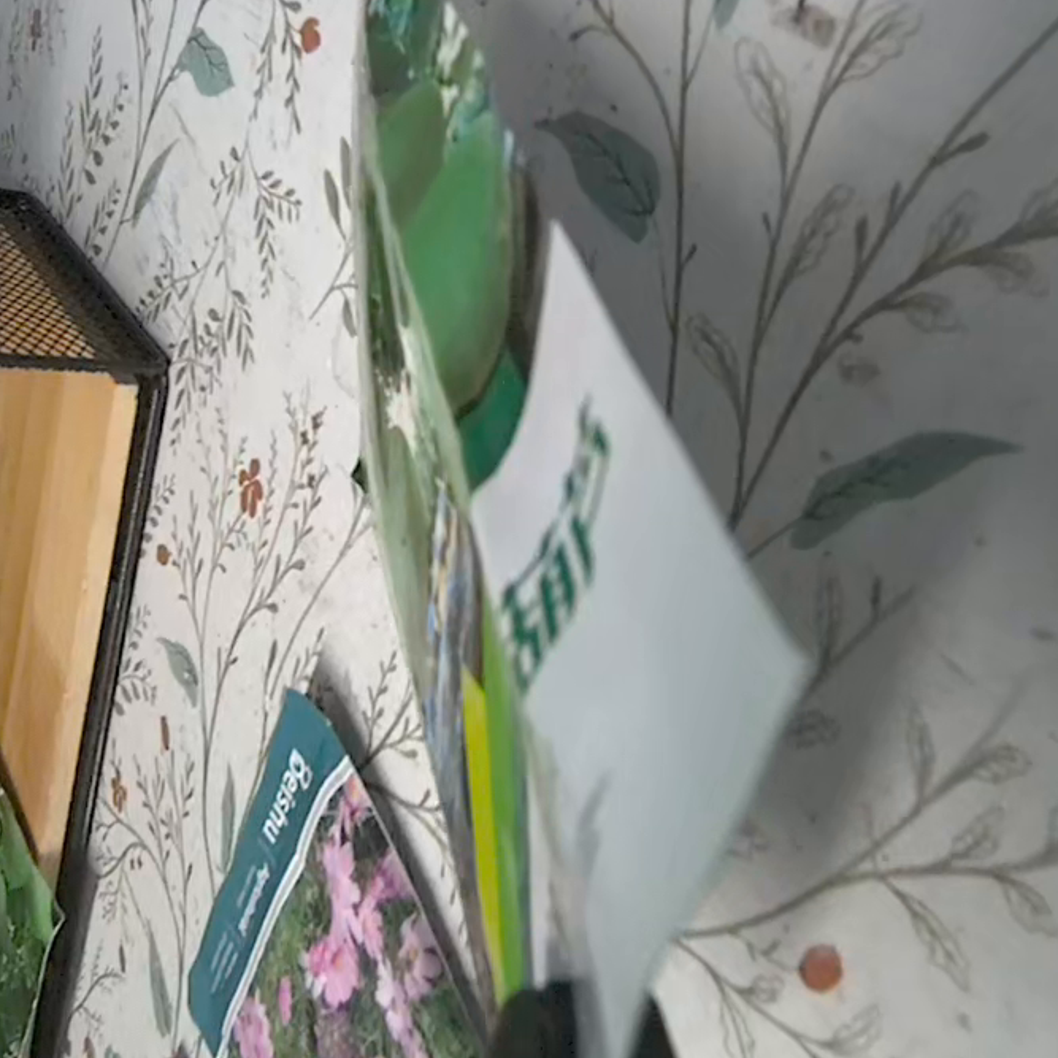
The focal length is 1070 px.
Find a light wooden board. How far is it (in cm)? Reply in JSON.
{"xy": [51, 422], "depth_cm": 35.7}
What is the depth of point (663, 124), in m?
0.172
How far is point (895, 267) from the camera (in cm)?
14.1
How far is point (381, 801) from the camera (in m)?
0.238
